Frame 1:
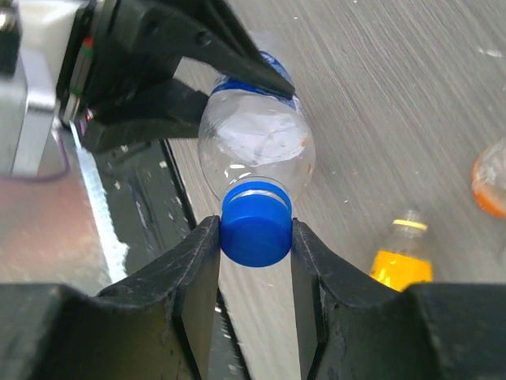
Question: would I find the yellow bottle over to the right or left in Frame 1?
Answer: right

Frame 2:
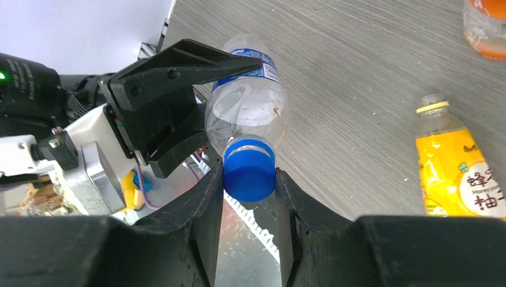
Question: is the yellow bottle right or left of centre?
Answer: right

